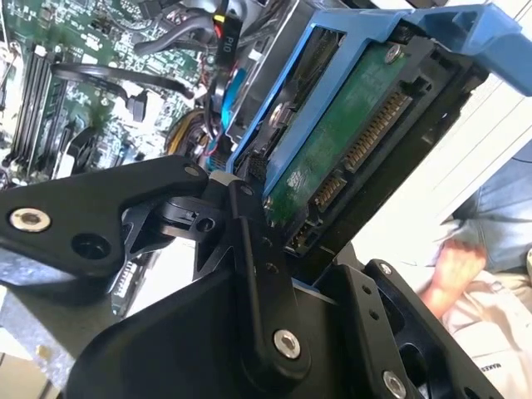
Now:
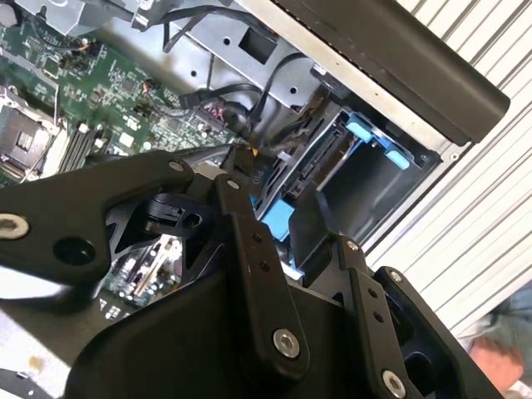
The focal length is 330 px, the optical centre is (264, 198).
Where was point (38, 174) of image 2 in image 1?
[1, 110]
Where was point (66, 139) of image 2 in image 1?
[24, 66]
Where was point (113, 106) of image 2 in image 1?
[68, 24]
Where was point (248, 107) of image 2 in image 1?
[212, 11]
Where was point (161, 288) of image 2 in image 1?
hidden
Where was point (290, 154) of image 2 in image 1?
[261, 52]
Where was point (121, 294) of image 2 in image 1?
hidden
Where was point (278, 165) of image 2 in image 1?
[251, 67]
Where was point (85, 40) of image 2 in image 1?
out of view
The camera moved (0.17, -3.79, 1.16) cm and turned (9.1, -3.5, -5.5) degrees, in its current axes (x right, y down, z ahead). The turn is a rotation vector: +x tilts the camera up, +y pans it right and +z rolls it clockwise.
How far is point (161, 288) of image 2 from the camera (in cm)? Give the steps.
Match in image 1: hidden, so can't triangulate
Estimated depth ≈ 42.9 cm
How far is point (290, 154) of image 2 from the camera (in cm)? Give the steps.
Match in image 1: (261, 52)
Lens distortion: small
Without the rotation = (261, 52) rotated by (-9.1, 3.5, 5.5) degrees = (292, 112)
Parallax in y = 112 − 154 = -42 px
Pixels from centre = 112 − 198 = -86 px
Depth = (focal length × move down − pixels from centre × move ahead) / parallax = (330 × (-3.79) − (-86) × 1.16) / (-42) = (-1250.7 − (-99.76)) / (-42) = -1150.94 / (-42) = 27.4 cm
